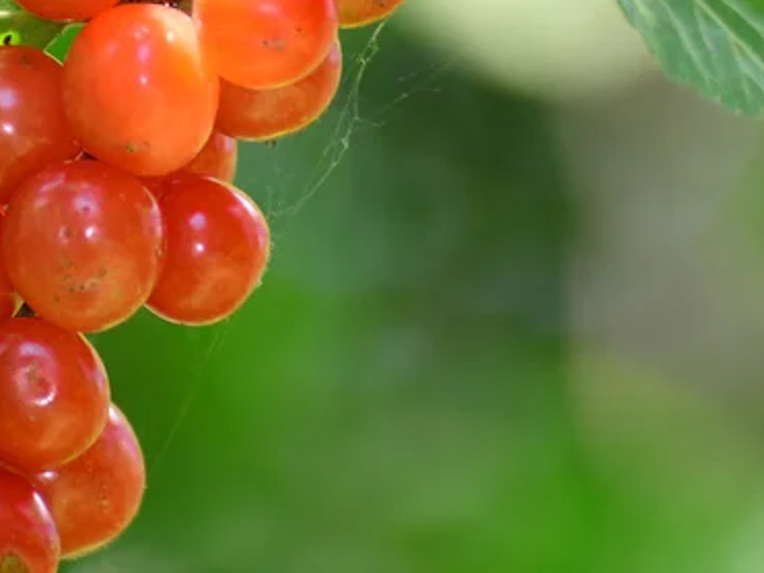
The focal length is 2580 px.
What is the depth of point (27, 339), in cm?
18.4
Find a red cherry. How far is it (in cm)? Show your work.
Location: (83, 244)
Edges: (66, 163), (101, 328)
Size in the image = sqrt((101 - 66)^2 + (328 - 163)^2) = 169 px
Actual size: about 1.2 cm
Depth = focal length * actual size / size in the image = 2580 * 1.2 / 169 = 18.3 cm
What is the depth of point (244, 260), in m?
0.192
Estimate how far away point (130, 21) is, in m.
0.184
